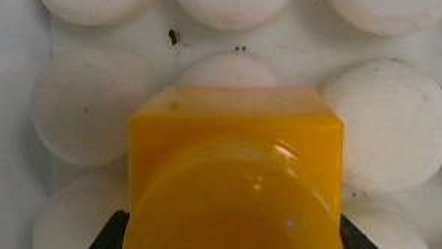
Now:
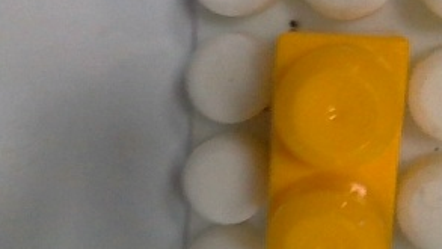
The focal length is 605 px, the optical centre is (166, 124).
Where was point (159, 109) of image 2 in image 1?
[13, 143]
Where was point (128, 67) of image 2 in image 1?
out of view
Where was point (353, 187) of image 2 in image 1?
moved
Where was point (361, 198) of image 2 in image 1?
moved
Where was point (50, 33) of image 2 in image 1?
out of view
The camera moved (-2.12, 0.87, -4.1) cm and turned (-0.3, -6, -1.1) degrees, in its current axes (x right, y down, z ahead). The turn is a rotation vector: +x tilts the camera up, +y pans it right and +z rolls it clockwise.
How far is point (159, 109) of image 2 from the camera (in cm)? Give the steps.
In image 1: (13, 143)
Lens distortion: small
Without the rotation = (13, 143) rotated by (0.3, 6, 1.1) degrees = (79, 137)
Shift in x = 79 − 159 = -80 px
Pixels from centre = 79 − 166 = -87 px
Depth = (focal length × move right − pixels from centre × move ahead) / shift = (605 × (-2.12) − (-87) × (-4.1)) / (-80) = (-1282.6 − 356.7) / (-80) = -1639.3 / (-80) = 20.5 cm
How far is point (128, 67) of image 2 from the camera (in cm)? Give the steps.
In image 1: out of view, so can't triangulate
Depth by eye ≈ 20.5 cm
